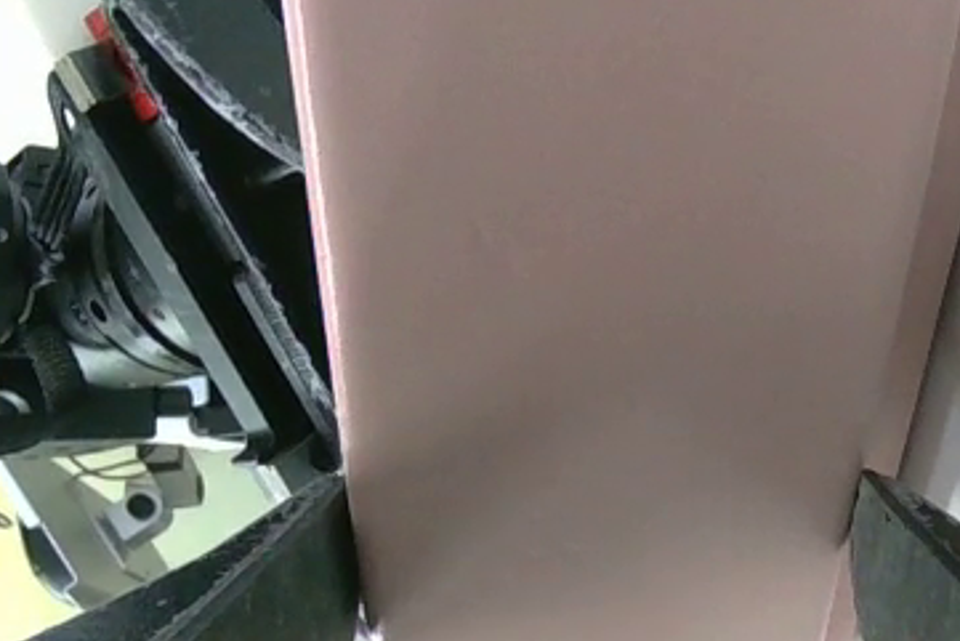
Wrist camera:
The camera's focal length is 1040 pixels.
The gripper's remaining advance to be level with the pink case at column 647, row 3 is 1.1 cm.
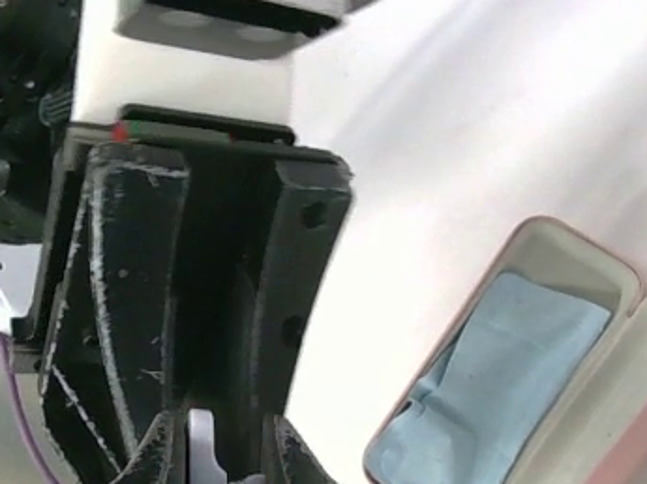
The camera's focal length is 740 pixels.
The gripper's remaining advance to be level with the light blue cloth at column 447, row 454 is 11.1 cm.
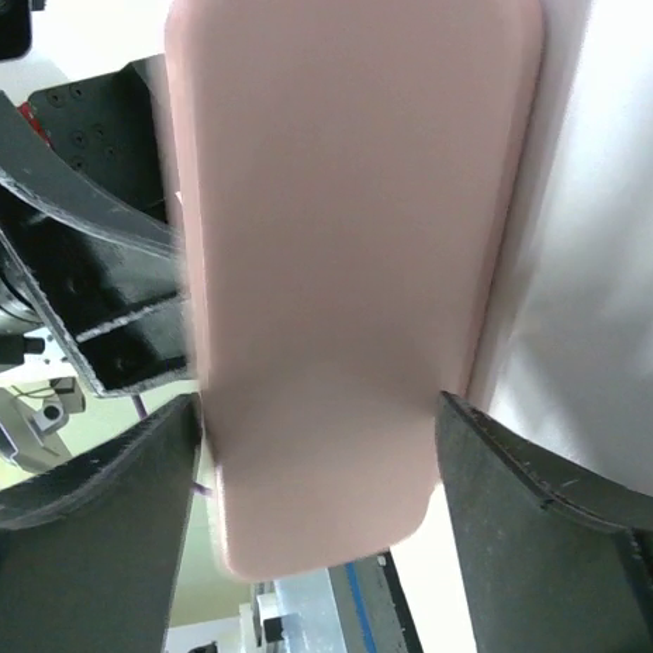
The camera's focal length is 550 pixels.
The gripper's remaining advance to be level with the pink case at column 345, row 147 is 2.1 cm.
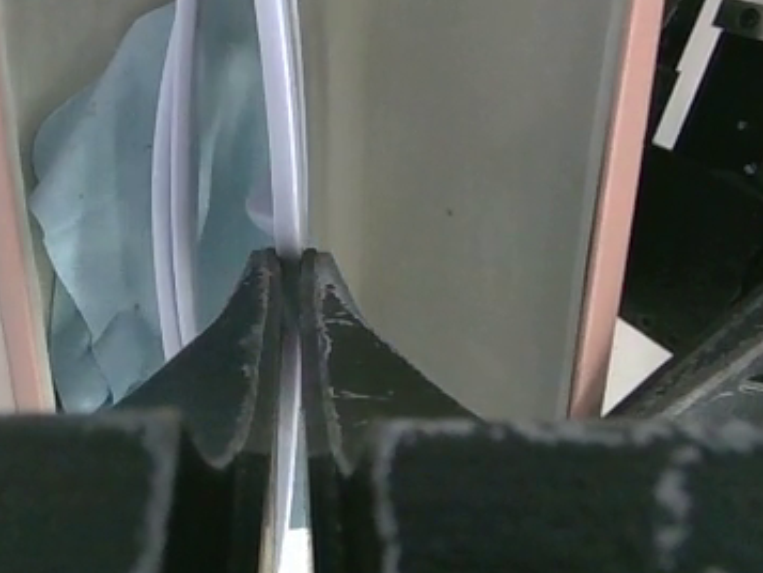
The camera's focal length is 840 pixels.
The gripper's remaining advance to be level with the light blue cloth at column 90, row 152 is 2.1 cm.
